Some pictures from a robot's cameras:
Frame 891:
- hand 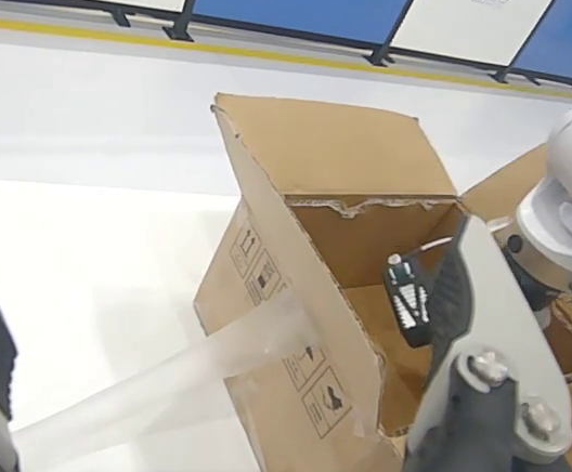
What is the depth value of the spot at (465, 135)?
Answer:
3022 mm
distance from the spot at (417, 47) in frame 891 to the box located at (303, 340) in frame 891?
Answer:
3458 mm
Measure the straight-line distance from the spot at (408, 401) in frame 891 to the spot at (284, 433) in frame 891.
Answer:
198 mm
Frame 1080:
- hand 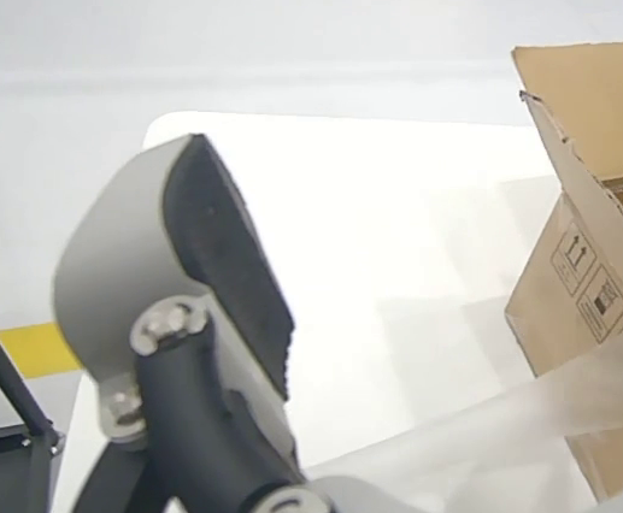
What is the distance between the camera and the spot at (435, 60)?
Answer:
1759 mm
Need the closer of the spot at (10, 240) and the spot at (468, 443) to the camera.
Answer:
the spot at (468, 443)
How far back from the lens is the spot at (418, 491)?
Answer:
414 mm
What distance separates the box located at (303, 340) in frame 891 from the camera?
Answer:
394 mm
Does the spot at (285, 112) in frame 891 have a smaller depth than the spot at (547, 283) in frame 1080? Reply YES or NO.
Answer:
NO
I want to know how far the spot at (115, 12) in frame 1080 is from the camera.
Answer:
1787 mm
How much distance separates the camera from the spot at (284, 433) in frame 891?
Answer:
434 mm
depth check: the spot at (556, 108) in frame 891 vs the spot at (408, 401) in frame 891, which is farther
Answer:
the spot at (556, 108) in frame 891
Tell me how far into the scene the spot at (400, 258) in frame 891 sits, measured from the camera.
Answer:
456 mm
